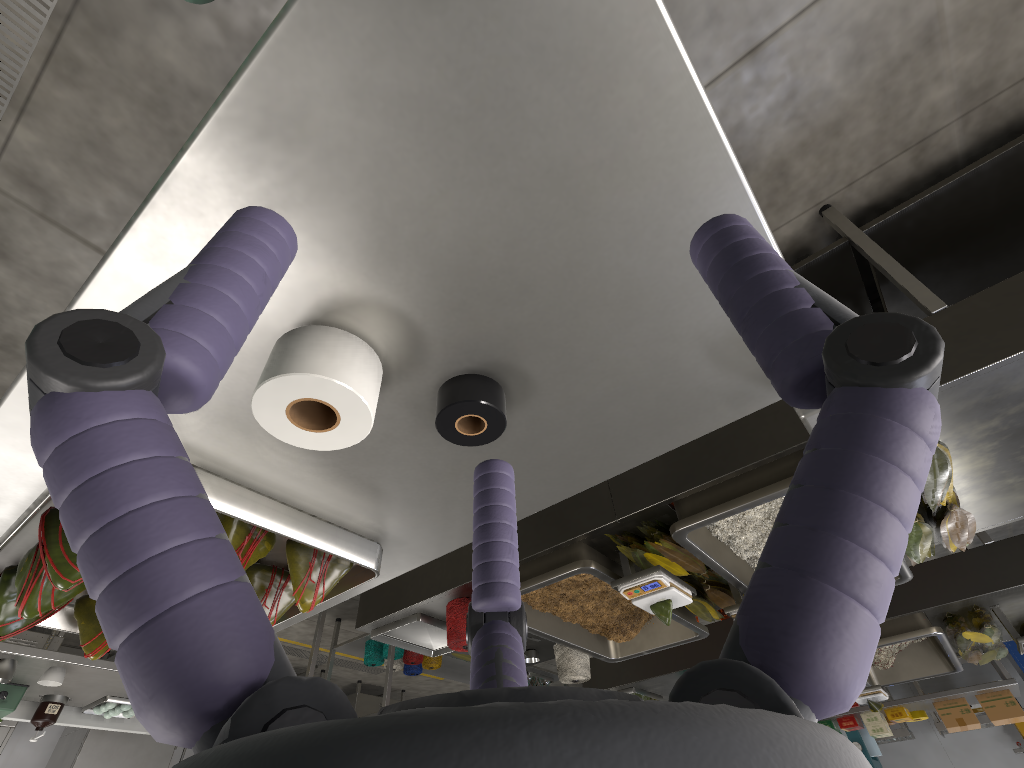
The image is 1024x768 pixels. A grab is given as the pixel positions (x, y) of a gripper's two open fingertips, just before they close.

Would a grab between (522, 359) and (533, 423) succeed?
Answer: No

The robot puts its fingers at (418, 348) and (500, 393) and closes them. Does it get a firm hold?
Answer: No

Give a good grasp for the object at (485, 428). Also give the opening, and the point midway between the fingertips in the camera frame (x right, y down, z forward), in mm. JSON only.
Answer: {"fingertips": [[422, 402], [518, 402]], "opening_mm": 77, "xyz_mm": [-33, 15, 396]}

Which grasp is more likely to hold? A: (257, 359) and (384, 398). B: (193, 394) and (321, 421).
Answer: A

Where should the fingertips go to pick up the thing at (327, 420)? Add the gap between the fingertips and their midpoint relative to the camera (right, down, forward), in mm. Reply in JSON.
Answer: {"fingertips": [[255, 365], [383, 399]], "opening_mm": 90, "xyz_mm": [-138, 0, 354]}

